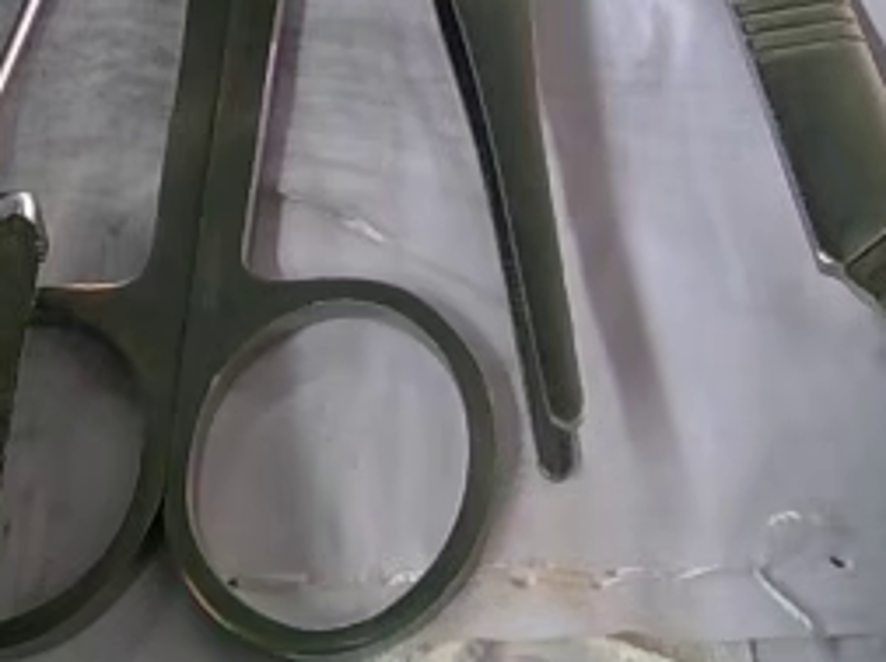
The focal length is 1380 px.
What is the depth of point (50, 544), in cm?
9.4
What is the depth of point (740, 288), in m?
0.098
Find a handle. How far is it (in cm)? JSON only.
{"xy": [267, 309], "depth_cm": 10.0}
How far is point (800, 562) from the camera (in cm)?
8.6
